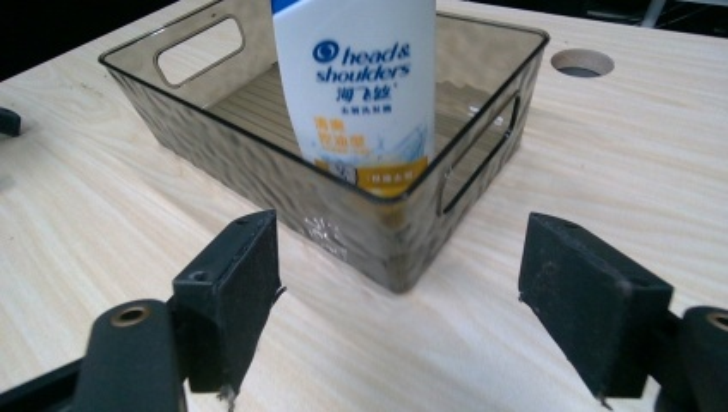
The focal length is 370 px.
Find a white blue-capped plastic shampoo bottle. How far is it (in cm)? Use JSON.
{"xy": [354, 45], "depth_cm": 12.0}
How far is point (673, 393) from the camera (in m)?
0.062
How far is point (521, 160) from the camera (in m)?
0.253
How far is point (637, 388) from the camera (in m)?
0.070
